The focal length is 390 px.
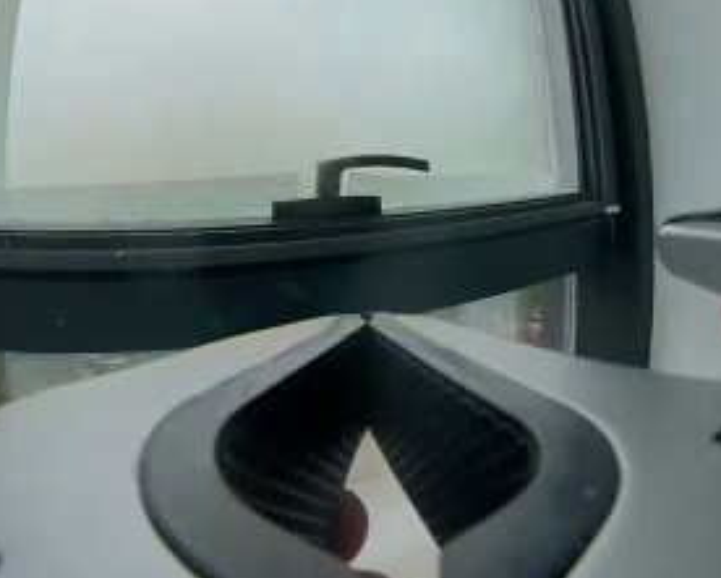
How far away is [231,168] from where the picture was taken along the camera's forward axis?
383 millimetres

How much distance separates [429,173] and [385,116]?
0.093 meters

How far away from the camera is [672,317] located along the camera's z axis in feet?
1.696

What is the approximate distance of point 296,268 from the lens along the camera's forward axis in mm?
368

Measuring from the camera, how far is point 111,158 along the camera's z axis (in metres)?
0.338

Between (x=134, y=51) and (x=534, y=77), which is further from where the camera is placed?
(x=534, y=77)

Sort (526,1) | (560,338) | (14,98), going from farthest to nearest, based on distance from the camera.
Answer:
(560,338) > (526,1) > (14,98)

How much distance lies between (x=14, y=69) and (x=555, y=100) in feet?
2.308

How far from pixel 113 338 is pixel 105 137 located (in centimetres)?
19.2

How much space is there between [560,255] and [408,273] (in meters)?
0.231

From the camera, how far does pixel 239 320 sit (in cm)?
36.4

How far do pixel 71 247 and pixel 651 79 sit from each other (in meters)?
0.731

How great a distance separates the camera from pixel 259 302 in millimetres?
366

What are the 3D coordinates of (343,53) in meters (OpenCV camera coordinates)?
(-0.020, -0.264, 0.392)

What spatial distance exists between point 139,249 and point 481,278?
13.90 inches

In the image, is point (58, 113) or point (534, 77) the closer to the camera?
point (58, 113)

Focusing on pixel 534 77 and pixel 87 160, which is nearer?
pixel 87 160

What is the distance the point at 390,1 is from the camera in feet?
1.292

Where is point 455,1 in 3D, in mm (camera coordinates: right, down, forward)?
(136, -380, 426)

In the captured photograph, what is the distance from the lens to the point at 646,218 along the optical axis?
49.8cm

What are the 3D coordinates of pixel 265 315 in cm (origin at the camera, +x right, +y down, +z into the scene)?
(-8.6, 2.6, 37.1)

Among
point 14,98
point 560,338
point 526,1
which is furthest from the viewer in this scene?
point 560,338

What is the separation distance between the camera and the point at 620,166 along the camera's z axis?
0.490 m
